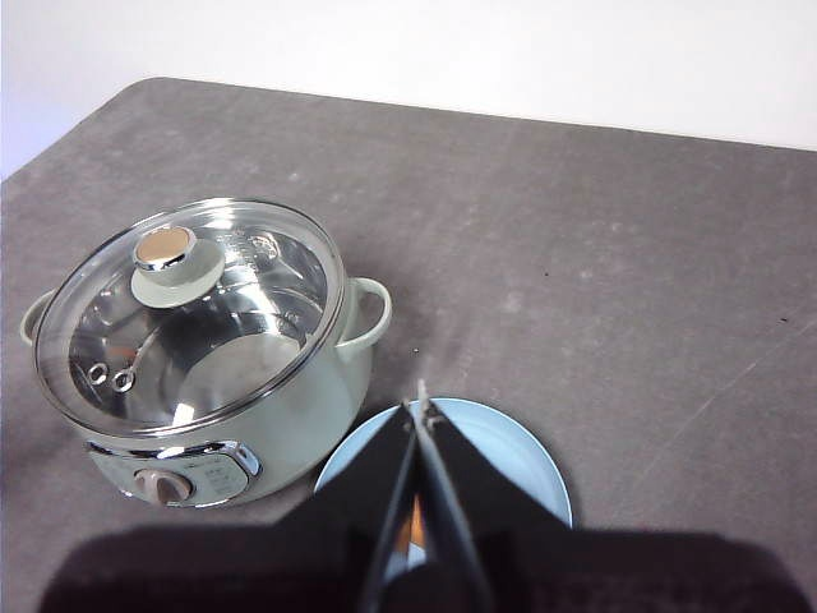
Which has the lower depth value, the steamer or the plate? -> The steamer
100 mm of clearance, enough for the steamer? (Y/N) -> N
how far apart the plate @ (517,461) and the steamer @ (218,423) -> 238 mm
